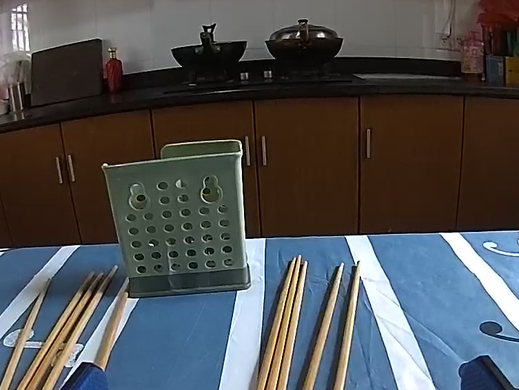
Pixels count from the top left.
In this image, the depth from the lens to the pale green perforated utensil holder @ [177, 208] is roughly 39 cm.
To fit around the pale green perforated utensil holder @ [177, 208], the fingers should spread 13 cm.
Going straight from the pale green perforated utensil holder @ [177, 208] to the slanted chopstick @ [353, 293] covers 19 cm.
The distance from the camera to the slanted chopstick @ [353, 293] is 41 cm.
